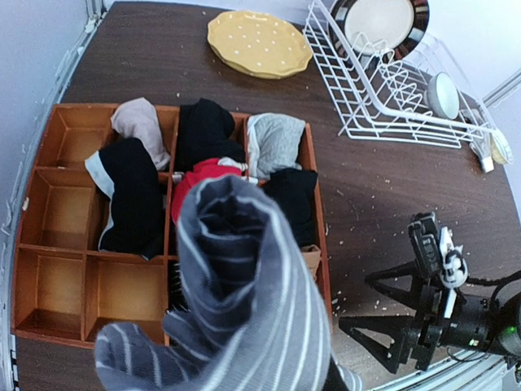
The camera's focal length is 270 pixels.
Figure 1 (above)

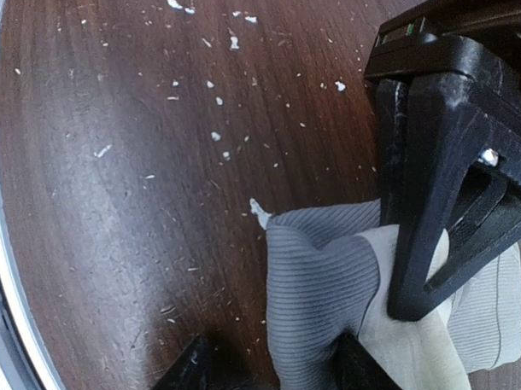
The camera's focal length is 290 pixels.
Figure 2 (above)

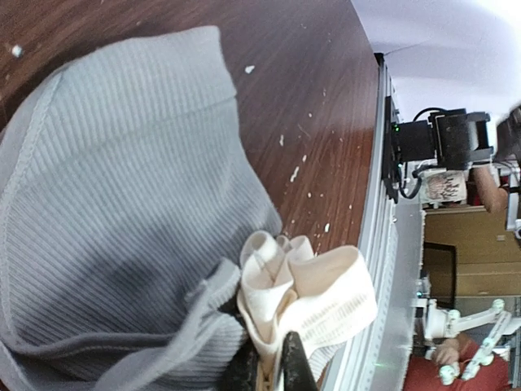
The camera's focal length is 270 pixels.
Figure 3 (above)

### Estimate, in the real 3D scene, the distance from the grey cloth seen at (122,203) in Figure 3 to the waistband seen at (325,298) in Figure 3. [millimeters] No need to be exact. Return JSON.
{"result_mm": 77}

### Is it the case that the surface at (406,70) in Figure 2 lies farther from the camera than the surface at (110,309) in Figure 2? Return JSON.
{"result": false}

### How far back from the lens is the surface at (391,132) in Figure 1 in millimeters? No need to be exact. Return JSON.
{"result_mm": 479}

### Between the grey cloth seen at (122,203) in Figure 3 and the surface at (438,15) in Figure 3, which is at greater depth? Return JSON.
{"result": "surface at (438,15) in Figure 3"}

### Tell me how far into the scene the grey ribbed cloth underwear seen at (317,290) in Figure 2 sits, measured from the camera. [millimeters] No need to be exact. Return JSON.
{"result_mm": 79}

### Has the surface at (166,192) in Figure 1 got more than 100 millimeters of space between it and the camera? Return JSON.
{"result": true}

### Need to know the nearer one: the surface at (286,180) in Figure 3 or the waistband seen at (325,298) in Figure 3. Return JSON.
{"result": "waistband seen at (325,298) in Figure 3"}

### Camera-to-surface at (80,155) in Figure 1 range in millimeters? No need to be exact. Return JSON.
{"result_mm": 291}

